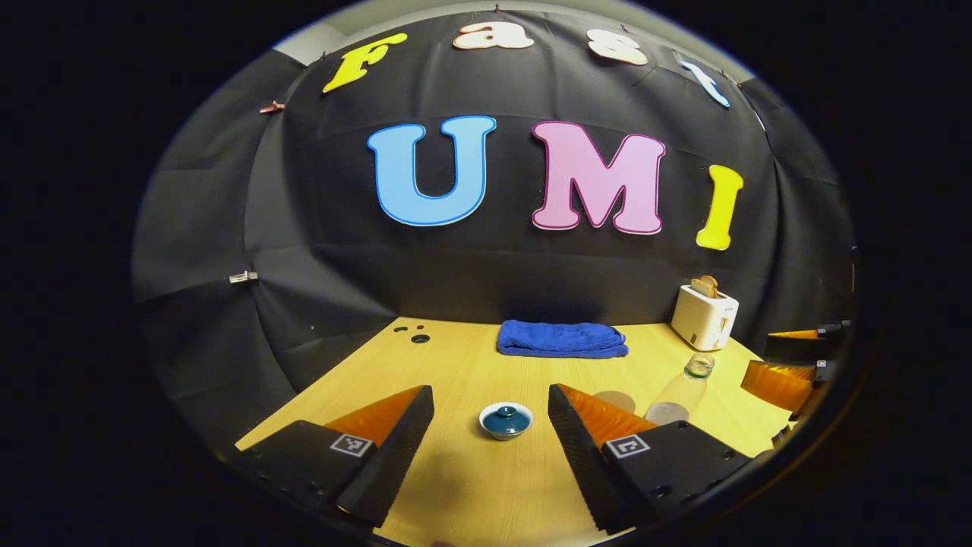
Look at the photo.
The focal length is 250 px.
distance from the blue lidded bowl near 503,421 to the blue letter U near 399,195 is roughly 61.1 cm
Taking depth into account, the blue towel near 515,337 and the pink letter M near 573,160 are 53.8 cm apart.
